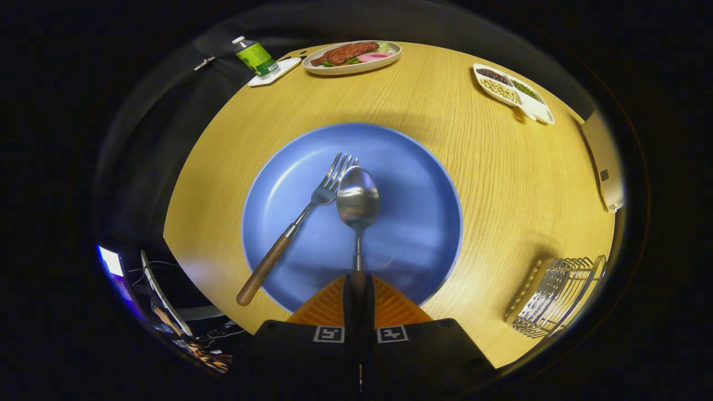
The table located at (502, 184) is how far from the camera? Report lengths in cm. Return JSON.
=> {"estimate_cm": 14.7}
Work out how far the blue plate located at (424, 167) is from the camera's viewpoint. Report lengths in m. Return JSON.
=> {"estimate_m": 0.156}
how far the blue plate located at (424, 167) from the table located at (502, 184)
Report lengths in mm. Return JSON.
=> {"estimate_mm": 91}
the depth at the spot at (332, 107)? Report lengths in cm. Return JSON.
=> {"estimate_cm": 21.9}
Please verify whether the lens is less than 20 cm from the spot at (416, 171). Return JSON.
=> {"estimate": true}
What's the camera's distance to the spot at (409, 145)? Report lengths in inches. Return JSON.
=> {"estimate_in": 6.1}
